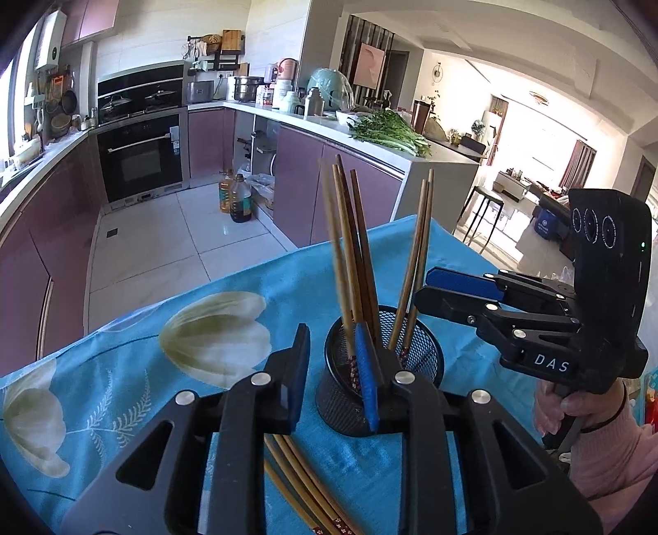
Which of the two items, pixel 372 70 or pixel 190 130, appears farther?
pixel 372 70

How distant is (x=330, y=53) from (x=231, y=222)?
4.778 feet

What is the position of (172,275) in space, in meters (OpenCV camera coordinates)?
(-0.905, 0.052, 1.240)

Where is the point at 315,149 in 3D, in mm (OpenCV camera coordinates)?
(-70, -504, 1012)

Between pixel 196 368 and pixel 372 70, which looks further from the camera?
pixel 372 70

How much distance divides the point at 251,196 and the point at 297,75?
922 mm

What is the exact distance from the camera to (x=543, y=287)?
154 millimetres

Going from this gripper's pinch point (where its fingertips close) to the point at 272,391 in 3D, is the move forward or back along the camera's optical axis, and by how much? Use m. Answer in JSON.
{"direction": "back", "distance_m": 0.055}

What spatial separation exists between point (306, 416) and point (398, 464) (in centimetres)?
9.9

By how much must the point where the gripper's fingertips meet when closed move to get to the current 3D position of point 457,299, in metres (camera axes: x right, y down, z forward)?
(0.076, -0.014, 0.008)

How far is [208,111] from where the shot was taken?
1.657 m

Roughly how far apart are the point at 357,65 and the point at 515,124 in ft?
14.684

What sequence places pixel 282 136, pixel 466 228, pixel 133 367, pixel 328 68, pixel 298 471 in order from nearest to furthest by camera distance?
pixel 298 471 < pixel 133 367 < pixel 282 136 < pixel 328 68 < pixel 466 228

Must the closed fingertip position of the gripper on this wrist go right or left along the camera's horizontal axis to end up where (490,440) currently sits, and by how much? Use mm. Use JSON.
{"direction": "right", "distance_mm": 44}

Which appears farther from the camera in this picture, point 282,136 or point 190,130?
point 190,130

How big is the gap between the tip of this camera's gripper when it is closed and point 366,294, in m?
0.048

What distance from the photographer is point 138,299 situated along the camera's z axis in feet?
3.470

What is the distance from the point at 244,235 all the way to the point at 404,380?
5.506ft

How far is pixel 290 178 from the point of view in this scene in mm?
1260

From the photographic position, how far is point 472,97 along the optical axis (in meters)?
4.143

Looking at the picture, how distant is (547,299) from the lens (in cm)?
13.7

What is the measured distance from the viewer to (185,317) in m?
0.241

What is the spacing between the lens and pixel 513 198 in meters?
3.748

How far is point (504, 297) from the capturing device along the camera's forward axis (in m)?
0.155

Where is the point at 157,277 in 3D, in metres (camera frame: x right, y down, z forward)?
(-0.995, 0.064, 1.200)

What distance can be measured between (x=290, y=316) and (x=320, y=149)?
879 mm

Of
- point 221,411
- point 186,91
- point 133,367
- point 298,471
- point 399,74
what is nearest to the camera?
point 221,411
